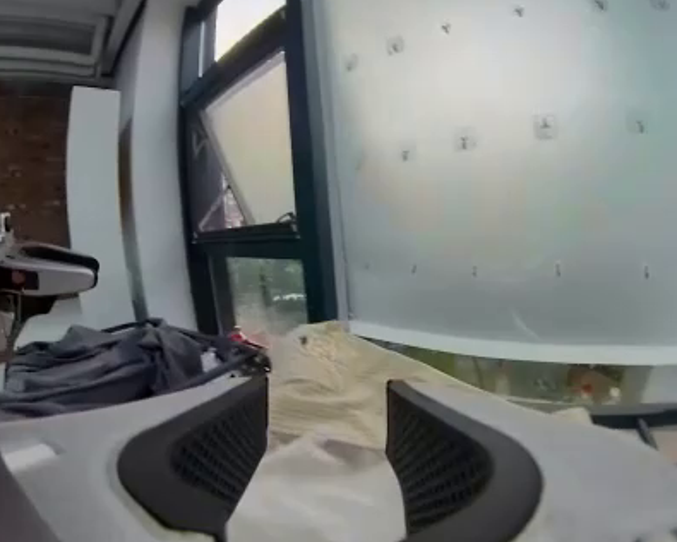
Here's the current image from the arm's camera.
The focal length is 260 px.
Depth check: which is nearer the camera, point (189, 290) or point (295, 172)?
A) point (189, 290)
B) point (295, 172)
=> B
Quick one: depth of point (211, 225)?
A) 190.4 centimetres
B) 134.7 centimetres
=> B
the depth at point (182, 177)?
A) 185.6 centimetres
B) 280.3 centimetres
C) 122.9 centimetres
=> C
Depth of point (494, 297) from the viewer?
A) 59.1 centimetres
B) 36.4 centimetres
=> A
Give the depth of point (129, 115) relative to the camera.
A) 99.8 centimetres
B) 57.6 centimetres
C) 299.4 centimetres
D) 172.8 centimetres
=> A
